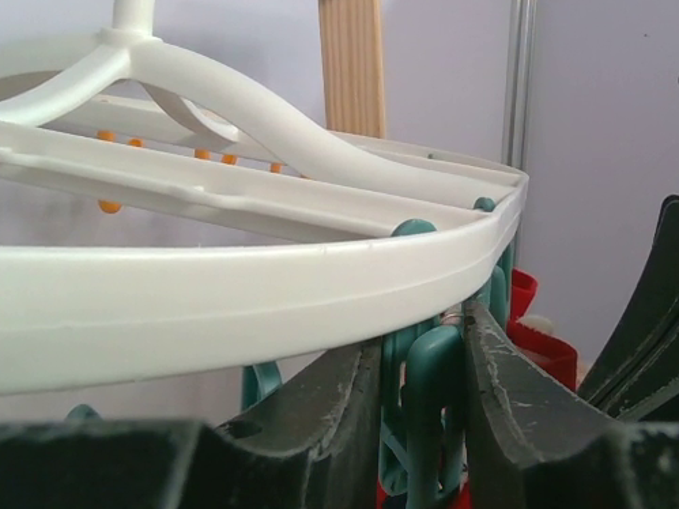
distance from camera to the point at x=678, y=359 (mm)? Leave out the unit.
164
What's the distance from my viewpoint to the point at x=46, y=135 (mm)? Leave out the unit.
178
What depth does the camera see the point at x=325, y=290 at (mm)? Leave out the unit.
93
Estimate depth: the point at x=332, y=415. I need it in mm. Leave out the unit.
81
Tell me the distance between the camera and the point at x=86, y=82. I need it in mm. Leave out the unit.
234
